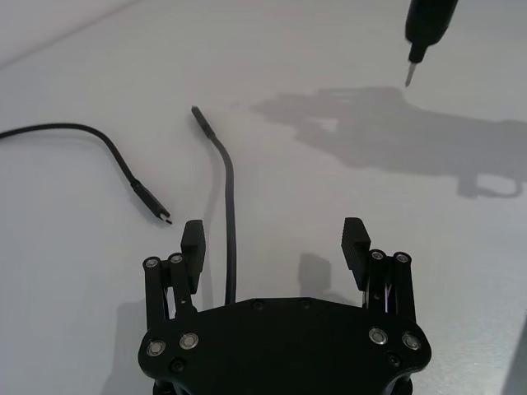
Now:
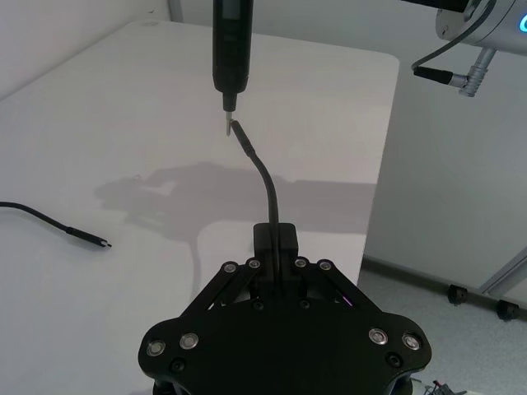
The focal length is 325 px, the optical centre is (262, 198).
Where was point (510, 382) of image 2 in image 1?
out of view
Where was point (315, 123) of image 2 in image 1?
[476, 67]
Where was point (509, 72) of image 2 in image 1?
out of view
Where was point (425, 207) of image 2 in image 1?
out of view
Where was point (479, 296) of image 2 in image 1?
out of view
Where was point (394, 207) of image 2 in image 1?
out of view
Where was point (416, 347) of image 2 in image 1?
on the gripper
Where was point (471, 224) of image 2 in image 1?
out of view
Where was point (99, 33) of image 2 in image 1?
out of view
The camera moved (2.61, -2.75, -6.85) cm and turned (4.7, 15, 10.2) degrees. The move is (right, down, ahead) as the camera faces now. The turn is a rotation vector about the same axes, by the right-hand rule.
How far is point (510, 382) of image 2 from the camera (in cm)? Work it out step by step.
In image 1: out of view, so can't triangulate
Estimated depth ≈ 108.0 cm
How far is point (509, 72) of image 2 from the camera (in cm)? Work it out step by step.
In image 1: out of view, so can't triangulate
Estimated depth ≈ 66.9 cm
